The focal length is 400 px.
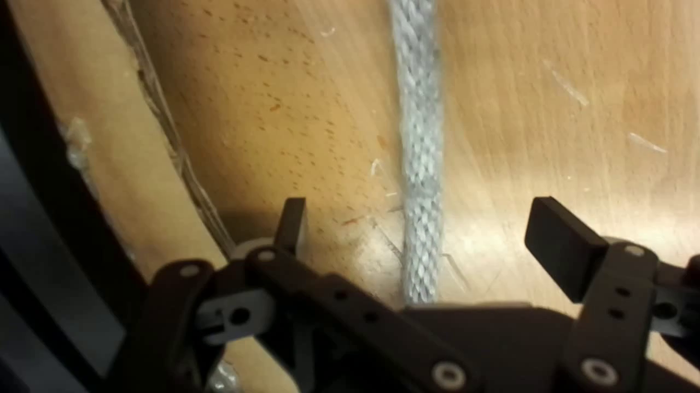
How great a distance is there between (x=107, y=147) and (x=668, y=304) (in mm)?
177

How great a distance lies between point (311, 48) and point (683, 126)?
15.7 cm

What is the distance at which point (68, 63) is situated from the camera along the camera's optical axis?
0.416 ft

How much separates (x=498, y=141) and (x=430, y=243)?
5.9 cm

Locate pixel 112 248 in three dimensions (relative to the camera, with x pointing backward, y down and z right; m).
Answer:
(-0.151, 0.019, -0.090)

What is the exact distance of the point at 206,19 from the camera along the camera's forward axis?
167mm

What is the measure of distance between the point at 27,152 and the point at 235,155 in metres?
0.082

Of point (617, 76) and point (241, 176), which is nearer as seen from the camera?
point (617, 76)

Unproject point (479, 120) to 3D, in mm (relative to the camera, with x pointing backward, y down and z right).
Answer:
(-173, -34, 55)

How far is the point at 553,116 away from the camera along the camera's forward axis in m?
0.169

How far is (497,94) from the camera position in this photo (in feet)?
0.551

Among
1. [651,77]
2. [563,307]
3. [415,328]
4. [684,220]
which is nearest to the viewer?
[415,328]

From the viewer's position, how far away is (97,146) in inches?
5.45

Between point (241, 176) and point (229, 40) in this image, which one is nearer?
point (229, 40)

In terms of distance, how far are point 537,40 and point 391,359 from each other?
0.465 feet

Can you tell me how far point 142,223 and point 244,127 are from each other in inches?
2.45

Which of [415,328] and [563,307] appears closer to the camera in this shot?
[415,328]

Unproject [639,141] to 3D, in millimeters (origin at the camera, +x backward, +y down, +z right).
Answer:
(-170, -24, 122)

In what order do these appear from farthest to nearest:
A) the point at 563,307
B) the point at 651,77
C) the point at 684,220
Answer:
the point at 563,307 → the point at 684,220 → the point at 651,77

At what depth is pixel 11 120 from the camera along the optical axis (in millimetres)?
120

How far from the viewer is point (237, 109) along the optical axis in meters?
0.183

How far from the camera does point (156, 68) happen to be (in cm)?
17.8

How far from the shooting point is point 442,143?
17.9cm
